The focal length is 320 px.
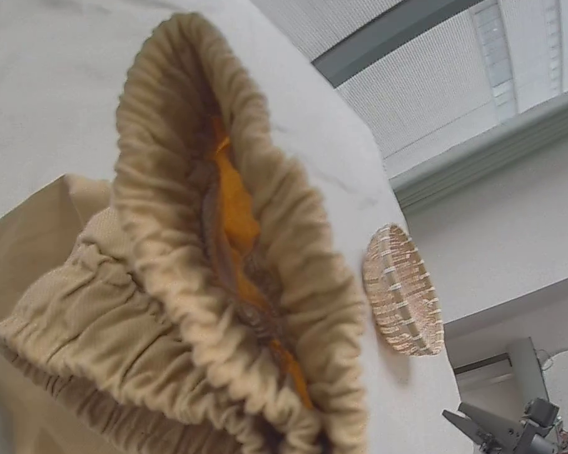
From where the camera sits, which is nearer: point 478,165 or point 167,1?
point 167,1

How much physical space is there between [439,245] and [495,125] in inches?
31.04

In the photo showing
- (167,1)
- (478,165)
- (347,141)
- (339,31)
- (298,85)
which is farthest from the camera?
(478,165)

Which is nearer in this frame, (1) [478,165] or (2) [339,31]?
(2) [339,31]

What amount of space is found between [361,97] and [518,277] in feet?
4.352

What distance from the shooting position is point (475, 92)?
1.427 metres

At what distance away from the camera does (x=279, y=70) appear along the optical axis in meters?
0.801

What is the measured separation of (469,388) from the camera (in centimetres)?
198.2

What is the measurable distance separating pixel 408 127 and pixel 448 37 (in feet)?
1.644

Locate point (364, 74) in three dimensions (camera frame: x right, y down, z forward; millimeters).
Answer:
(338, -659, 1331)

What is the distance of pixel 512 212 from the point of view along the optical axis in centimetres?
169.6

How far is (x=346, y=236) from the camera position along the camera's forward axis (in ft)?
2.072

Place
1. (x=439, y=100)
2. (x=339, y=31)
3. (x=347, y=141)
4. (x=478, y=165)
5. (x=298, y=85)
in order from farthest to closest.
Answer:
(x=478, y=165) → (x=439, y=100) → (x=339, y=31) → (x=347, y=141) → (x=298, y=85)

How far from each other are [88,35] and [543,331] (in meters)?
2.662

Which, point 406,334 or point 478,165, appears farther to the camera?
point 478,165

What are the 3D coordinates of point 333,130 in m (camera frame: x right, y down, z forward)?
(0.141, -0.283, 0.934)

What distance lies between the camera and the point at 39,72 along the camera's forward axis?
0.785ft

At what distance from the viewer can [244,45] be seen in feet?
2.235

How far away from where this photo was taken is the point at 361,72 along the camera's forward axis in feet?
4.333

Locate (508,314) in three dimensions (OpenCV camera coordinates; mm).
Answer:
(1483, 530, 1811)

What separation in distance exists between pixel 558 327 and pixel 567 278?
1.951 ft

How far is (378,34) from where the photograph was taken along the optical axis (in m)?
1.209

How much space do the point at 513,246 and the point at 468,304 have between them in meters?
0.435
